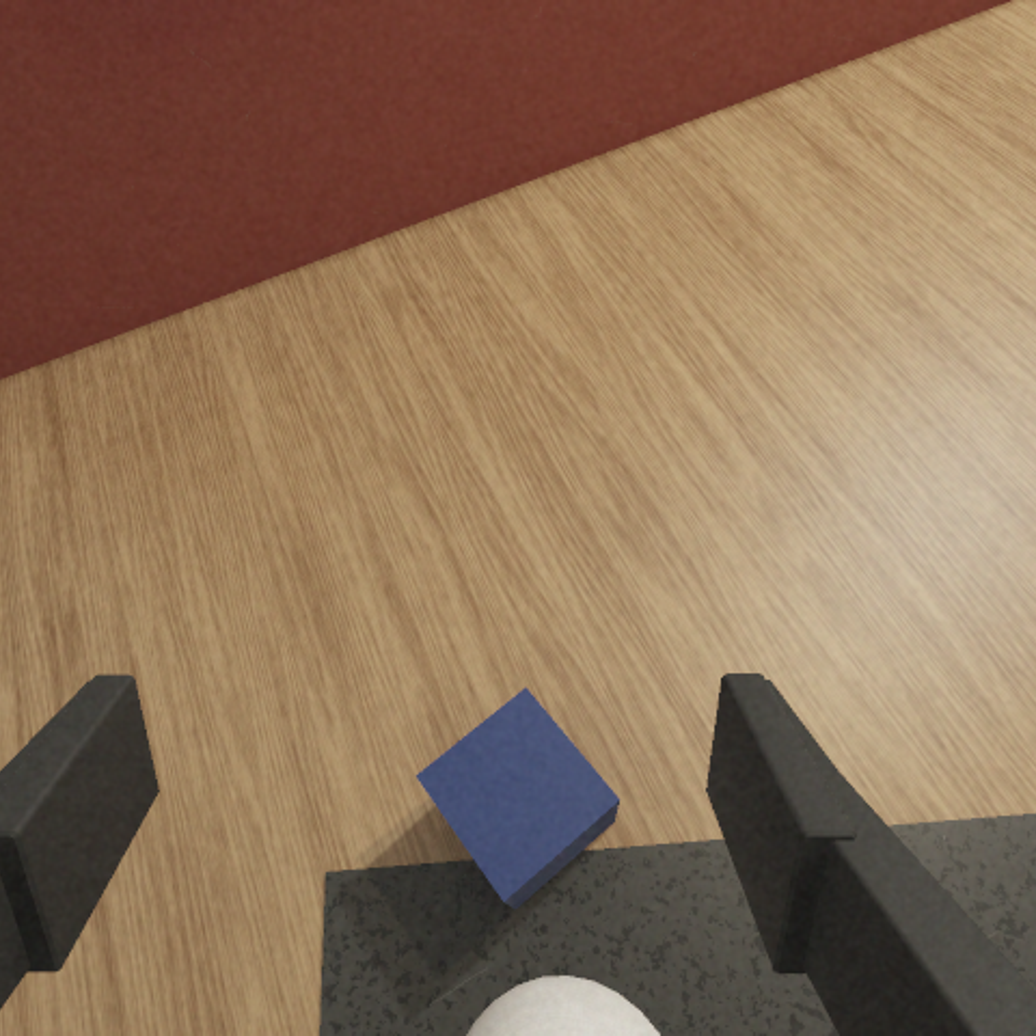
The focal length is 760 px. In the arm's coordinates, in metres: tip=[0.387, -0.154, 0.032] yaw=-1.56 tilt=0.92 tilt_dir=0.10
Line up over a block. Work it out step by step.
Block: at (521, 797)
Spot straight below the gripper: (496, 831)
Gap right in the image: about 0.008 m
Gap up in the image: about 0.010 m
Image right, in the arm's axes = (cos(yaw), sin(yaw)) = (cos(-1.56), sin(-1.56)) = (0.011, -1.000)
Image up, in the arm's axes = (-sin(yaw), cos(yaw)) = (1.000, 0.011)
Move = gap right * image right + gap up * image up = 0.008 * (0.011, -1.000) + 0.010 * (1.000, 0.011) = (0.010, -0.008) m
Goal = tip + move = (0.387, -0.154) + (0.010, -0.008) = (0.397, -0.162) m
Distance to move = sqrt(0.010^2 + (-0.008)^2) = 0.013 m
Lined up already (within 0.02 m)? 0.013 < 0.02, so yes
